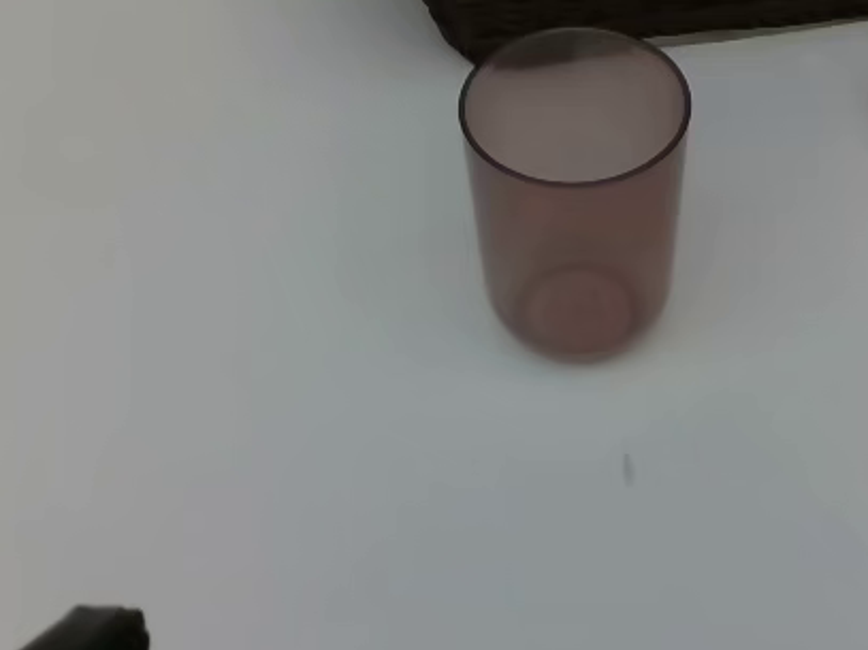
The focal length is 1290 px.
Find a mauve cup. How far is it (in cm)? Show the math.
Position in the image: (574, 116)
Endpoints: (575, 28), (575, 359)
Span in pixels = 359 − 28 = 331 px
True span ≈ 10.7 cm
Depth = focal length × true span / span in pixels = 1290 × 10.7 / 331 = 41.7 cm
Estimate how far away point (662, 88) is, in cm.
38.8
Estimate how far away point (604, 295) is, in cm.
40.1
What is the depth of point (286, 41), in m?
0.540
